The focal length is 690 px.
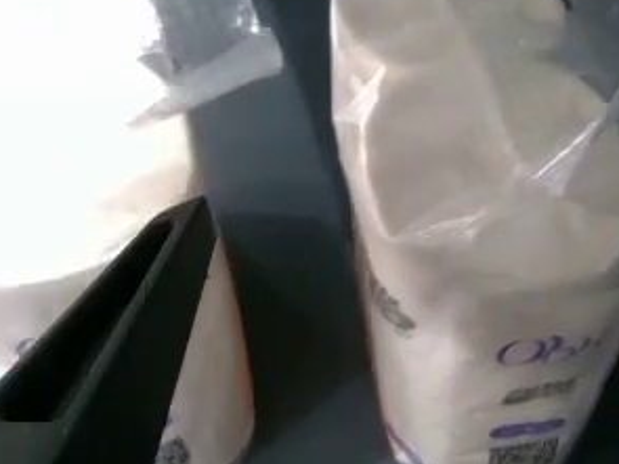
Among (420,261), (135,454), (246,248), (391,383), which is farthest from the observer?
(246,248)

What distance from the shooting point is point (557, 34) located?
0.738 ft

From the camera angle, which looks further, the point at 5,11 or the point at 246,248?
the point at 246,248

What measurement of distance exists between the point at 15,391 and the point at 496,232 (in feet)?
0.373

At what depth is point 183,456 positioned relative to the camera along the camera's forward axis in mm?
264

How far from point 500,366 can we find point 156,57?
129 mm

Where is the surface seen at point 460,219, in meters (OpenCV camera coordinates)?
(0.038, -0.003, 0.173)

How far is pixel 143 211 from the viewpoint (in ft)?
0.593

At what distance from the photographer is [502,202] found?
0.170 metres

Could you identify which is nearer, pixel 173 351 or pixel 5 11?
pixel 173 351

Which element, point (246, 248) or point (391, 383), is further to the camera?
point (246, 248)

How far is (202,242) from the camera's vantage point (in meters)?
0.126

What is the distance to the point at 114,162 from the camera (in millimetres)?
189

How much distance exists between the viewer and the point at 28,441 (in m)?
0.080

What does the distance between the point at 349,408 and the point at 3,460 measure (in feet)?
0.762

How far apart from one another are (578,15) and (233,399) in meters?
0.190

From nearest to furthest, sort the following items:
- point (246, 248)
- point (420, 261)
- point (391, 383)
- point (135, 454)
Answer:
point (135, 454) → point (420, 261) → point (391, 383) → point (246, 248)

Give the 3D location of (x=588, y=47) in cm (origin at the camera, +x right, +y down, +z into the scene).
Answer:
(9.2, -6.2, 22.2)

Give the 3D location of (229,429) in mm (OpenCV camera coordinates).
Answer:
(-31, 77, 276)

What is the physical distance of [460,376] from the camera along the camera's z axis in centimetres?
19.4

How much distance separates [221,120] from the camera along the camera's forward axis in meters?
0.443

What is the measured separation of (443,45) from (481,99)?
0.030 m

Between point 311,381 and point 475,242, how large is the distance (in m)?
0.164
